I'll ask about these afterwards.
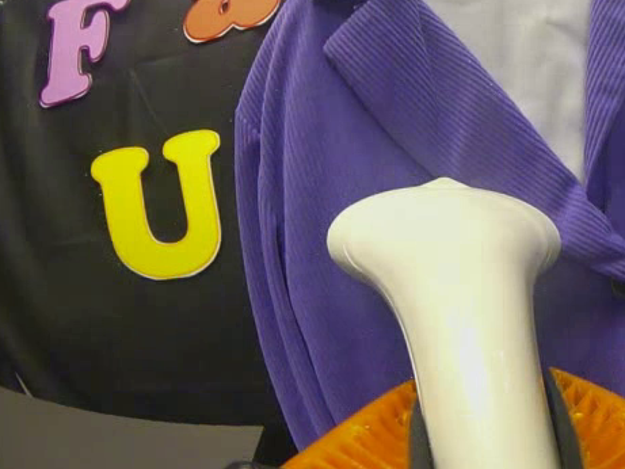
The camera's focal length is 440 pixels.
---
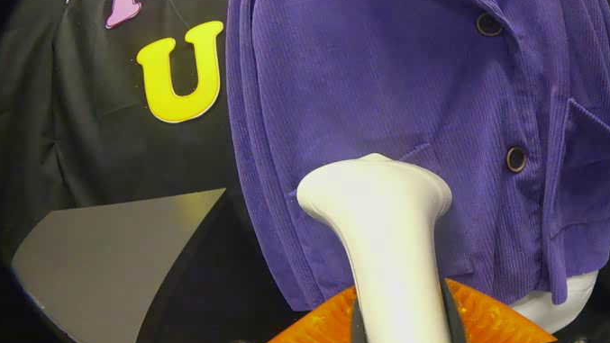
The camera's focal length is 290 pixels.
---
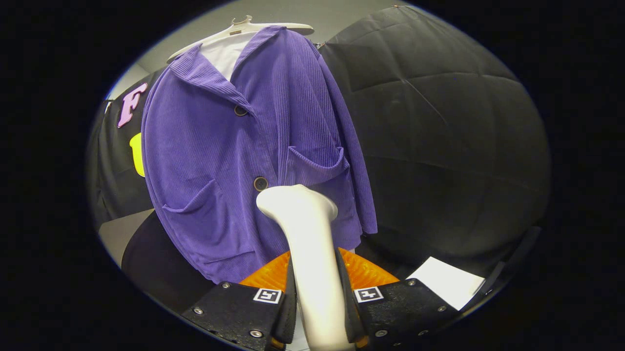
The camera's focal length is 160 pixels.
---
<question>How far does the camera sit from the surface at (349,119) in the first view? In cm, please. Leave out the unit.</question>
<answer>22.8</answer>
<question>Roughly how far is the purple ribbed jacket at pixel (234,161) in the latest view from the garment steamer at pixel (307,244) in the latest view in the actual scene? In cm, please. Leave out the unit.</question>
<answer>12.9</answer>
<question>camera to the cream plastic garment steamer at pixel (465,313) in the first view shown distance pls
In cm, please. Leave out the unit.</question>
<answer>12.6</answer>
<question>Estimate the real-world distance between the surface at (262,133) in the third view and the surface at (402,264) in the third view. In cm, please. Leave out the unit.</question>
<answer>82.2</answer>
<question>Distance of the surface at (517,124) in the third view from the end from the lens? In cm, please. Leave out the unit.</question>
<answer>18.9</answer>
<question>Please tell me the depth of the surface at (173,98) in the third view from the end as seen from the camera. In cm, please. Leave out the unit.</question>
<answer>86.9</answer>
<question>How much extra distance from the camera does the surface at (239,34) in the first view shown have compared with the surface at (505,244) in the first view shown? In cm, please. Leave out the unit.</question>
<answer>70.8</answer>
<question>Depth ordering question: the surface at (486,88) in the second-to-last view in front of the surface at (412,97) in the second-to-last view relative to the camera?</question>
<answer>Yes</answer>
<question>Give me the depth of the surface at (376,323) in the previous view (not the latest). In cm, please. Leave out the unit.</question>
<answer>10.1</answer>
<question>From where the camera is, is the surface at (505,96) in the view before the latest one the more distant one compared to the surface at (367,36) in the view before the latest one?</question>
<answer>No</answer>
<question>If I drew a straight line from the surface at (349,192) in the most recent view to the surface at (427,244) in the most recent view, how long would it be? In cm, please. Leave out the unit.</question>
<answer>56.5</answer>
